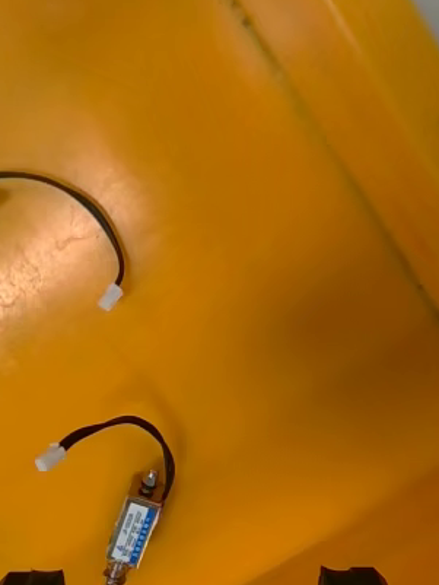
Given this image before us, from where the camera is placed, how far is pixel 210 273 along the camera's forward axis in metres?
0.202

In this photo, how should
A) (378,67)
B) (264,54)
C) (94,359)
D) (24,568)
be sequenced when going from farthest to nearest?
(24,568)
(94,359)
(264,54)
(378,67)

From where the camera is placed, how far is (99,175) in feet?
0.639

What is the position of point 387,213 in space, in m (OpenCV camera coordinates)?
(0.055, -0.026, 0.193)

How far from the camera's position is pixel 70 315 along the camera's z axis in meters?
0.206

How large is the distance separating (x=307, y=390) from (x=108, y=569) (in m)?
0.106

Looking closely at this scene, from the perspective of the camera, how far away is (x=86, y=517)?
0.225m

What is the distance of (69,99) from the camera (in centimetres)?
18.9

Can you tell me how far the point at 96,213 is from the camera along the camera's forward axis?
19.5cm

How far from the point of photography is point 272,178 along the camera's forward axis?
0.195 m

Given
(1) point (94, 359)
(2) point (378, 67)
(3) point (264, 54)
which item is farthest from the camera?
(1) point (94, 359)

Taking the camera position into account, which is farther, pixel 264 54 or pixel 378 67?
pixel 264 54

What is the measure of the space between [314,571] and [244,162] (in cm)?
15.6

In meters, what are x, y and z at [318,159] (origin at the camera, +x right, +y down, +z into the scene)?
(0.033, -0.044, 0.194)

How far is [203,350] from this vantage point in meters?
0.209

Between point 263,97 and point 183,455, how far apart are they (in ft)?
0.436

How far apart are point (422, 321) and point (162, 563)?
0.141 meters

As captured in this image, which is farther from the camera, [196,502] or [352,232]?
[196,502]

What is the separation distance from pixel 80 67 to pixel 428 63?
11.1cm

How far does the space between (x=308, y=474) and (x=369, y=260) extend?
8.6cm

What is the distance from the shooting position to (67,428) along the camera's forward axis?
0.708 feet

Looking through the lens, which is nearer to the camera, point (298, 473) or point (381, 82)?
point (381, 82)

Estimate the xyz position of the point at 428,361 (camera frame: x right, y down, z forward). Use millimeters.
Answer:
(76, 25, 210)
